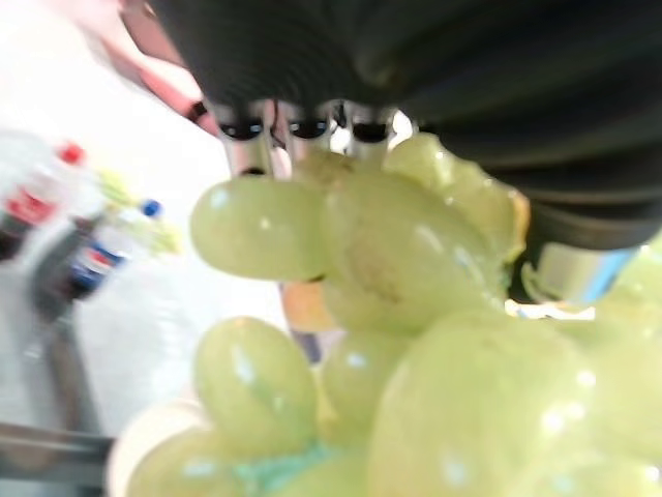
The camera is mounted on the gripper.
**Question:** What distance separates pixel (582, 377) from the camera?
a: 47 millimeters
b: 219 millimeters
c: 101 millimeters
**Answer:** c

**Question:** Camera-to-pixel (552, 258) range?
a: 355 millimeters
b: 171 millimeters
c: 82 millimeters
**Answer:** c

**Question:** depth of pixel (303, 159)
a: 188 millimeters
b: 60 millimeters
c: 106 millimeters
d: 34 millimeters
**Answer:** c

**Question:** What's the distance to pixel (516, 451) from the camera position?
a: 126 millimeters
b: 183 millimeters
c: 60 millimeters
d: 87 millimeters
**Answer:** d

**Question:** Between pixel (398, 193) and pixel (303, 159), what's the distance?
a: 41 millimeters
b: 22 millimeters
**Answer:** a

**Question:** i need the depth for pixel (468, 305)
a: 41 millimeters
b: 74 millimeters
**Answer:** b

